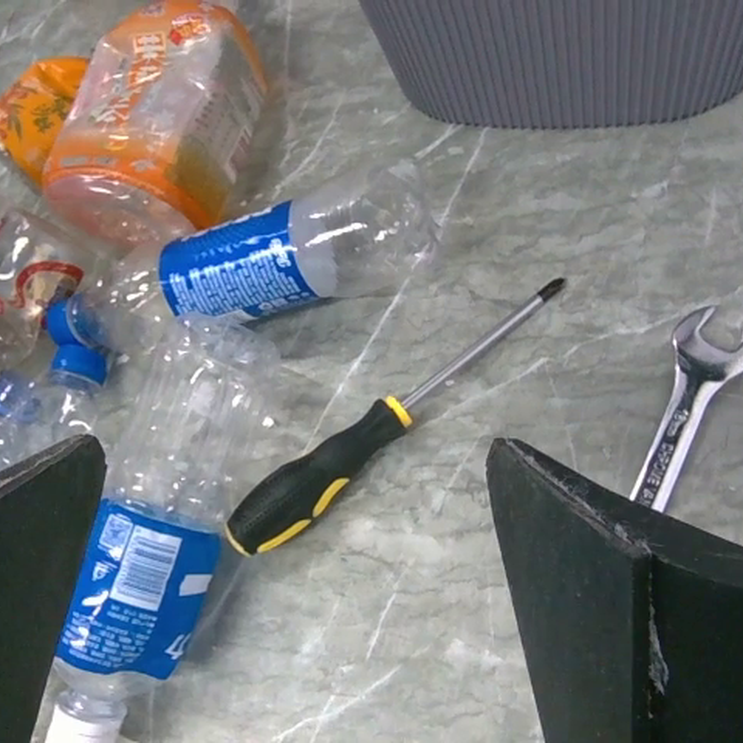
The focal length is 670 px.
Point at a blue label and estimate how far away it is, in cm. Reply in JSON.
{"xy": [150, 558], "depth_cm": 29.3}
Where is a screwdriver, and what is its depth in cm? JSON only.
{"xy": [291, 496], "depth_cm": 31.0}
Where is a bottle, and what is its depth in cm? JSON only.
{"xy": [150, 147], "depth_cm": 36.8}
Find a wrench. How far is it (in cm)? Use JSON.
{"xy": [711, 364], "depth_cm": 28.4}
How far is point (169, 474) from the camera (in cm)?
37.0
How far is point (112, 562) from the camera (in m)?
0.292
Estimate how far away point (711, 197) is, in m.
0.313
